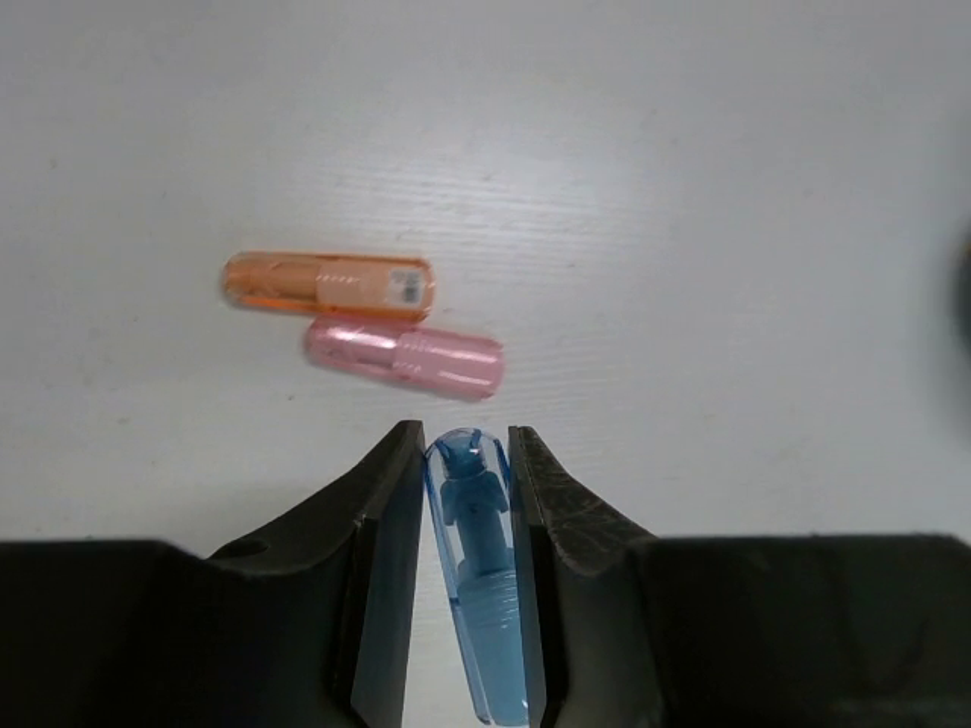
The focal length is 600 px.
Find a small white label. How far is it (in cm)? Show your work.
Location: (405, 281)
Endpoints: (405, 269), (405, 307)
Apparent span = 307 - 269 = 38 px
Actual span ≈ 1.6 cm
Distance = focal length × actual span / apparent span = 600 × 1.6 / 38 = 25.3 cm
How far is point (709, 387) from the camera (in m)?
0.309
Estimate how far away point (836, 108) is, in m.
0.324
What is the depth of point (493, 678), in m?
0.152
